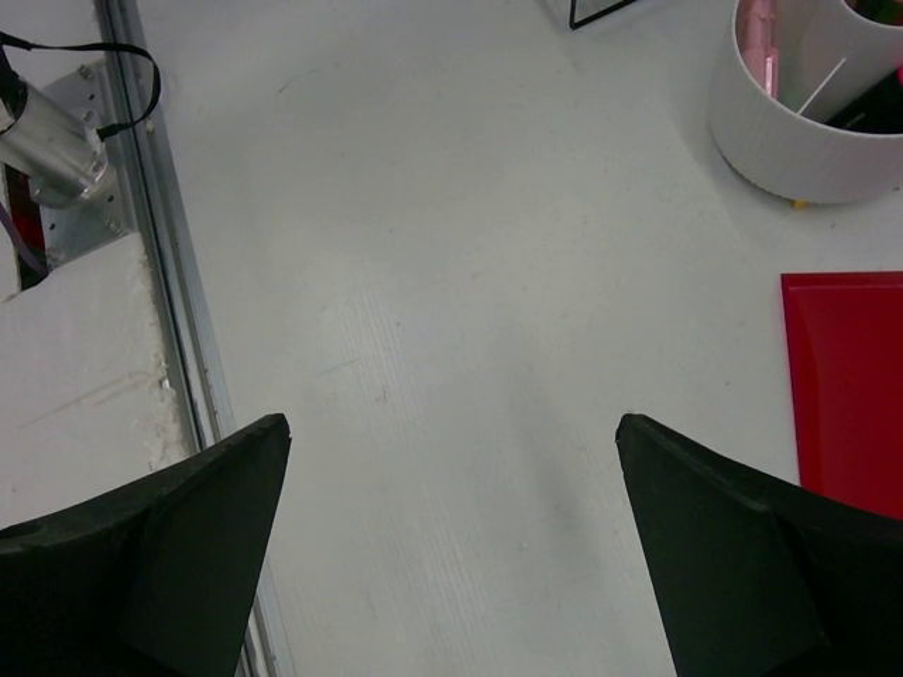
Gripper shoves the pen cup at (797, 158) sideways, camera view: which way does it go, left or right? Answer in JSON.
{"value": "right"}

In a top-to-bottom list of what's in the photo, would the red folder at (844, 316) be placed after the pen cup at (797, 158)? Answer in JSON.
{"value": "yes"}

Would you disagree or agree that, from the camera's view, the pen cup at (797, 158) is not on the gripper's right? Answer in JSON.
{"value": "disagree"}

